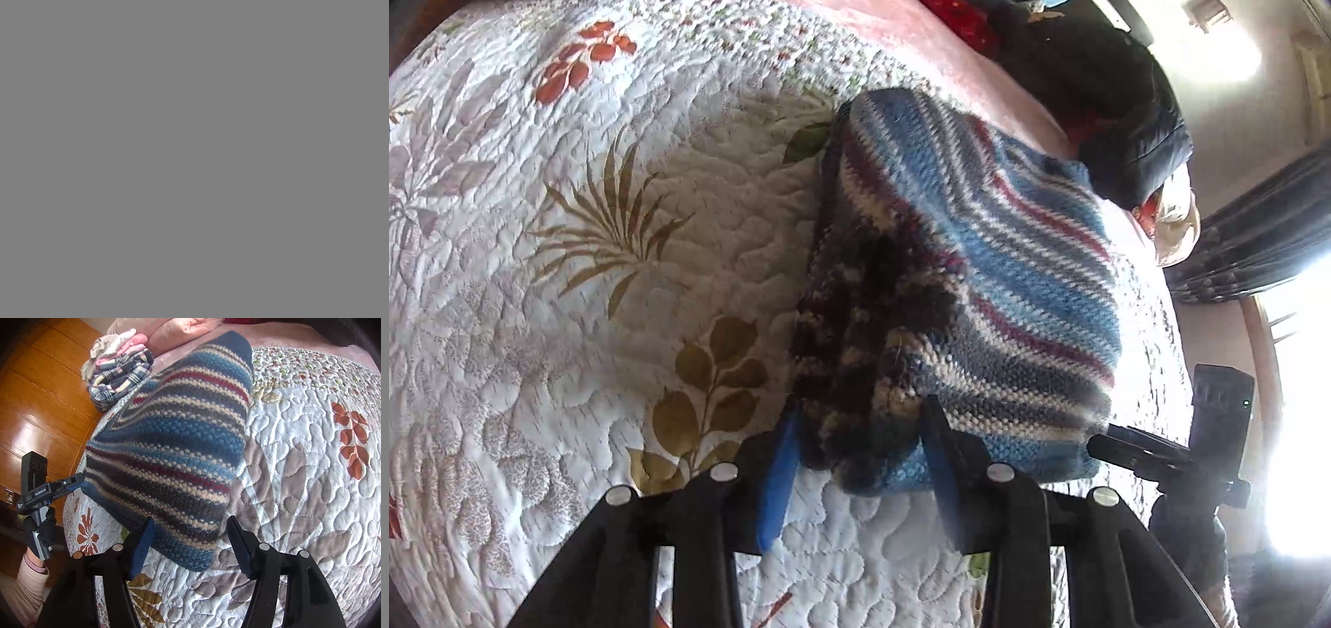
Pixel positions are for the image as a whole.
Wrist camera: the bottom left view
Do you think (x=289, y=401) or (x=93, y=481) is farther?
(x=93, y=481)

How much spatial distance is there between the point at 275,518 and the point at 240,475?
0.186 ft

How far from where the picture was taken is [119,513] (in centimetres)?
14.7

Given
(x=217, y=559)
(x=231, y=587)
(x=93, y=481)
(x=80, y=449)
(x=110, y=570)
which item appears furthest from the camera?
(x=80, y=449)

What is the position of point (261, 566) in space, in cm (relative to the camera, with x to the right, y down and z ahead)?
(3.8, 4.6, 6.1)

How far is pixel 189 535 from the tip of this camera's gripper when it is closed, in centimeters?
2.3

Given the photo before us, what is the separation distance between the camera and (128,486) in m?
0.14

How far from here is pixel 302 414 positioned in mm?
120

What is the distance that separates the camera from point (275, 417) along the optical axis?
0.458 ft

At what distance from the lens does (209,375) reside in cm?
10.8

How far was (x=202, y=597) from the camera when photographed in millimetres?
111

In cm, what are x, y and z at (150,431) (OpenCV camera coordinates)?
(-3.5, -4.3, 12.0)

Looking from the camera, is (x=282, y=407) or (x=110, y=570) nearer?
(x=110, y=570)

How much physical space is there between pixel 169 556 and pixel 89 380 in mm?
788

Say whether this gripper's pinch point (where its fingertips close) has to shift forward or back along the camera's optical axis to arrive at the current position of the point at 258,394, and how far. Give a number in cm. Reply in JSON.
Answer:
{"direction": "forward", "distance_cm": 3.1}

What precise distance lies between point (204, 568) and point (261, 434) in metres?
0.15

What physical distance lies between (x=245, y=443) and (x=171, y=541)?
4.97 inches

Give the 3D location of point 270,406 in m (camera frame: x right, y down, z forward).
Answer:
(0.100, -0.092, 0.146)

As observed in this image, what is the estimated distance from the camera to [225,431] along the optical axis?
106 mm

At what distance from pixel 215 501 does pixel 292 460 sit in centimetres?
9.0

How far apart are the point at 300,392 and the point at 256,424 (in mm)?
92

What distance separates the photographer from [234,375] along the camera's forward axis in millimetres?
112

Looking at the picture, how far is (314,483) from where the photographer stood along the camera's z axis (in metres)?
0.10

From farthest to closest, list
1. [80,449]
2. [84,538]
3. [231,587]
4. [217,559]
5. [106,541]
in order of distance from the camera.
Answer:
[80,449], [84,538], [106,541], [217,559], [231,587]

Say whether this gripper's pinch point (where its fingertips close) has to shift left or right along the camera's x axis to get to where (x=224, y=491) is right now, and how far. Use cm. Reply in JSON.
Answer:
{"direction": "right", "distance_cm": 2.5}

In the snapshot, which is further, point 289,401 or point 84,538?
point 84,538

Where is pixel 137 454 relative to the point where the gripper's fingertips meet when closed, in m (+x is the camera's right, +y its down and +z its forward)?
(-0.051, -0.061, 0.000)
